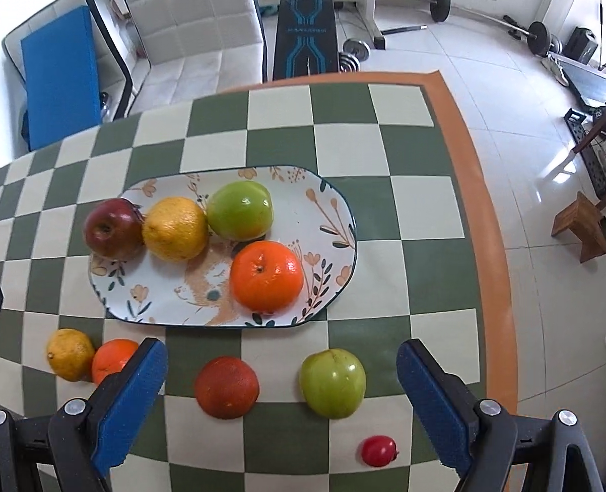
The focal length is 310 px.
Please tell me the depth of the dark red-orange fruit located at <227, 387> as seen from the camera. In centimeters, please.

21.9

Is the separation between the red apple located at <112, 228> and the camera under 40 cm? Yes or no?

yes

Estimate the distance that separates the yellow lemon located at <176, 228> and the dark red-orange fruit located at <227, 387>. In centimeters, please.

13.6

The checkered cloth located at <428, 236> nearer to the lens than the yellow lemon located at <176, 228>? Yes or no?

no

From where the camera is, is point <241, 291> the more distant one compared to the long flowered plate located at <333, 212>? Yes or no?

no

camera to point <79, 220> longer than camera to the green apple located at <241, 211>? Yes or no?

yes

